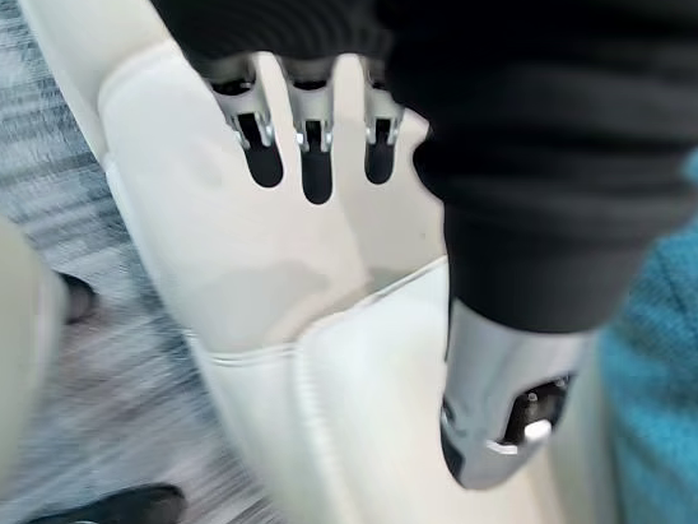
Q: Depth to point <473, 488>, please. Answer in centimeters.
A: 8cm
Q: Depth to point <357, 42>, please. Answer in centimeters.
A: 7cm
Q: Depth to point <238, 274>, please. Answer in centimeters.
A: 25cm
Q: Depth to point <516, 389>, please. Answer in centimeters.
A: 7cm
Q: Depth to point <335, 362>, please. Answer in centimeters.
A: 22cm
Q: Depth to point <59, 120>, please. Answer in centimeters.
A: 55cm
